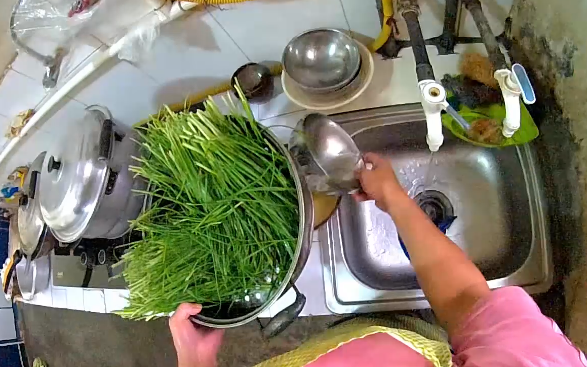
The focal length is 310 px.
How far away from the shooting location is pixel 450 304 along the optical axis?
0.333 meters

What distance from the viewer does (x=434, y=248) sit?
379 mm

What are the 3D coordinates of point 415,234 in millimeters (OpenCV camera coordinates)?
(174, 70, 417)

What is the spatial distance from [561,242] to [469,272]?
300 mm

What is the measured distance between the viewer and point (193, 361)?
37.9cm

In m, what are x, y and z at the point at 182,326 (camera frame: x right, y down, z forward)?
(-0.168, 0.199, 0.399)

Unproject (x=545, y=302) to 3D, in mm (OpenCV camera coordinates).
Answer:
(513, 221, 447)

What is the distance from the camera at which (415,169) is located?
2.459 ft

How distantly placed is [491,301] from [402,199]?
223mm

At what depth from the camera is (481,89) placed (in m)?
0.556

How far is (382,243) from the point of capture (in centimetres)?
72.5

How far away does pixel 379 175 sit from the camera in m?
0.483

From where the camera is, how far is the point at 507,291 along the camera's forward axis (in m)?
0.251

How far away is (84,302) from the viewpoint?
0.894 meters
